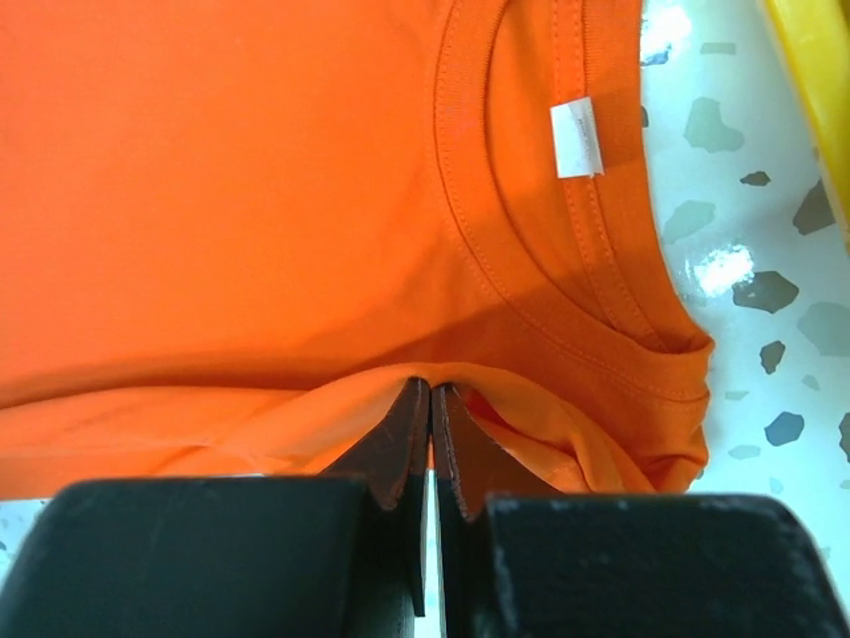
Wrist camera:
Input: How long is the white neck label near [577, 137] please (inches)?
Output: About 1.0 in.
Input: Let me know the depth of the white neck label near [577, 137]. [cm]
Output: About 18.9 cm.
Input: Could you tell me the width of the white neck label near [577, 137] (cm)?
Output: About 1.5 cm.
